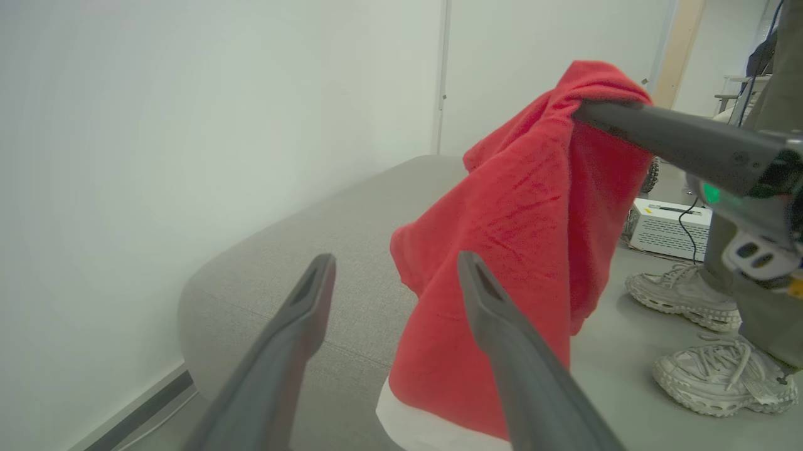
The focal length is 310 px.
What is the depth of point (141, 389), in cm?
58.7
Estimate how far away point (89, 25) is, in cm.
39.6
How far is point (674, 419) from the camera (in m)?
0.608
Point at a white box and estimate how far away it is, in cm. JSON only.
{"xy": [669, 228], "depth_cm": 114.9}
